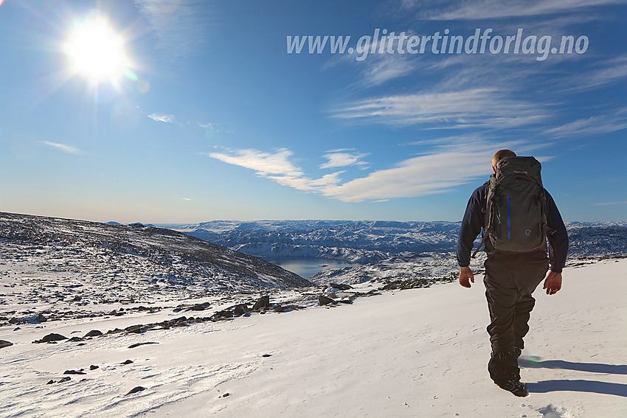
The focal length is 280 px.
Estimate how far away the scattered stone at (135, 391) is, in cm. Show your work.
Edges: (125, 394), (145, 388)
Physical size ≈ 24.4 cm
Size in the image = √((145 - 125)² + (394 - 388)²) = 21 px
Distance = focal length · physical size / size in the image = 280 · 24.4 / 21 = 325.3 cm
